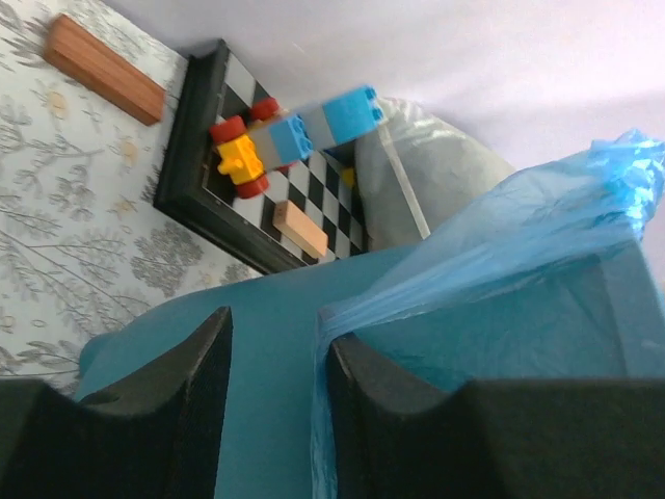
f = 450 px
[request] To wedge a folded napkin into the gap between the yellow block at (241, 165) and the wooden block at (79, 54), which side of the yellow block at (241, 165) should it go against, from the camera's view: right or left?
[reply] left
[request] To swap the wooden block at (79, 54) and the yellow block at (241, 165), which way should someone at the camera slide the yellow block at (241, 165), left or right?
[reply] left
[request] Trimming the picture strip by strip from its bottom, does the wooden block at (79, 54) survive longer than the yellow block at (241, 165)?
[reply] yes
